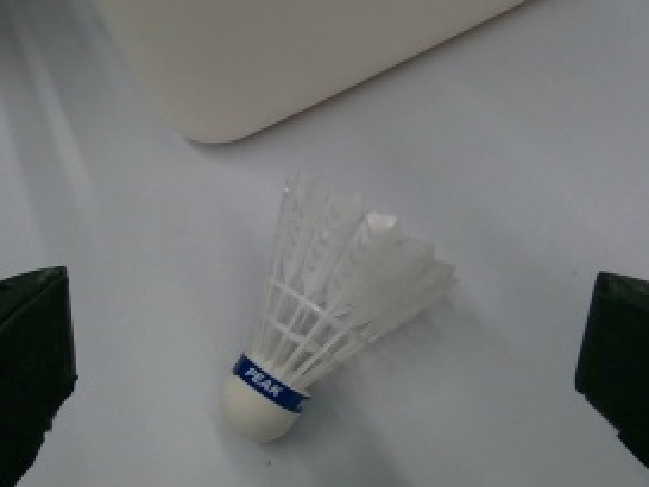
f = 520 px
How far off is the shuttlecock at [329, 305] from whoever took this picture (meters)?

0.153 metres.

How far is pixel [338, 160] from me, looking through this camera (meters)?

0.231 metres.

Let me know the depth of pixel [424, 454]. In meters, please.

0.167 metres.

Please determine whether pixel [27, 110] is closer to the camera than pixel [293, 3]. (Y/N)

N.

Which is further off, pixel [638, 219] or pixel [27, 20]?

Pixel [27, 20].

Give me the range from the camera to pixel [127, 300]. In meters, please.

0.202 metres.

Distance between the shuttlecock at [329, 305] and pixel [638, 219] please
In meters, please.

0.131 metres.

